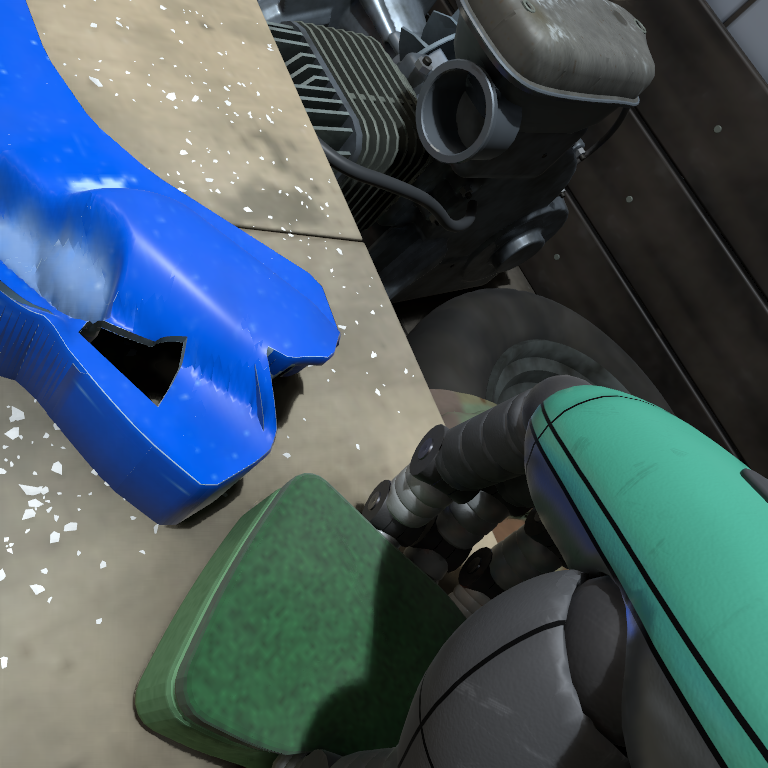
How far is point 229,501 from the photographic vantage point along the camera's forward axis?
20.0 cm

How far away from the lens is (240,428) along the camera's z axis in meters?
0.178

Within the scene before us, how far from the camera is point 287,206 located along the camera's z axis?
27.5 cm

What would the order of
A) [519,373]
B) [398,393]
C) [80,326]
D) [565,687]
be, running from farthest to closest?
[519,373] → [398,393] → [80,326] → [565,687]

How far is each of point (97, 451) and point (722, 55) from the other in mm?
760

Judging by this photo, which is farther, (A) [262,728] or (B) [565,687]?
(A) [262,728]

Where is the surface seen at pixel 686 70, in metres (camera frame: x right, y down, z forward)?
(0.320, -0.331, 0.729)

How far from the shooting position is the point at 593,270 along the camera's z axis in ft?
2.781

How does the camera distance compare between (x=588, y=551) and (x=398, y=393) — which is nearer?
(x=588, y=551)

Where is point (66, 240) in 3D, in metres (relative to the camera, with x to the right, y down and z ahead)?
(-0.081, -0.036, 0.175)

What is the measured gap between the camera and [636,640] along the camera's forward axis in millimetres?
85

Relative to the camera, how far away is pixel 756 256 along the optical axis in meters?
0.722

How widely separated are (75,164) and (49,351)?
0.053m

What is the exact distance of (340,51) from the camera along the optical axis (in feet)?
1.548

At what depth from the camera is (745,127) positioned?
0.703 meters

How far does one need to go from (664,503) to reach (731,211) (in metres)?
0.740

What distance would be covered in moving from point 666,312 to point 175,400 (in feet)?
2.418

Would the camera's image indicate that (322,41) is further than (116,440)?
Yes

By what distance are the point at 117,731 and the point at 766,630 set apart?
14.1cm

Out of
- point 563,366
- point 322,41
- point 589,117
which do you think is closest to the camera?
point 322,41

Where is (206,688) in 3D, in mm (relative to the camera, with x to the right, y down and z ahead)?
(-36, 62, 140)

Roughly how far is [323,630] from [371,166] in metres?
0.376

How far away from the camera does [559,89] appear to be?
42.5cm
